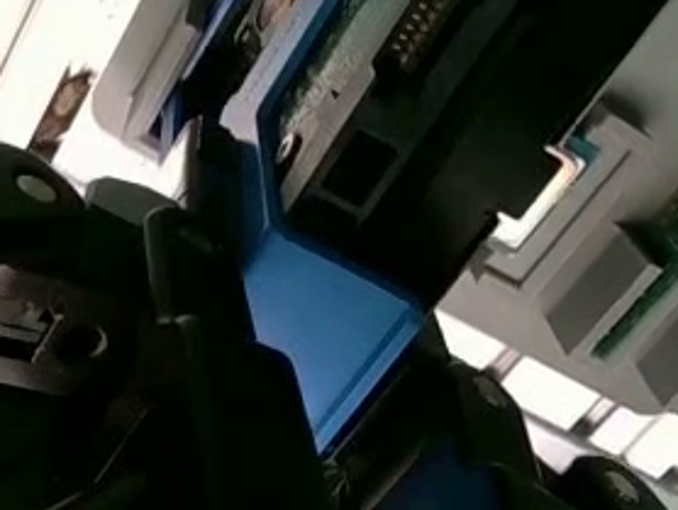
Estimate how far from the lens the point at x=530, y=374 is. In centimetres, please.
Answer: 32.2 centimetres.
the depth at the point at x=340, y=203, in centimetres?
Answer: 12.3 centimetres.
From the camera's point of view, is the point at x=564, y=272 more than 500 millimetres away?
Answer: Nope.
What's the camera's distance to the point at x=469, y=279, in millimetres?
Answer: 284 millimetres.
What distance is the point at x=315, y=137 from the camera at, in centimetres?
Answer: 12.9 centimetres.
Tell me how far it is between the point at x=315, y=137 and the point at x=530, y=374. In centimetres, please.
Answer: 21.1 centimetres.
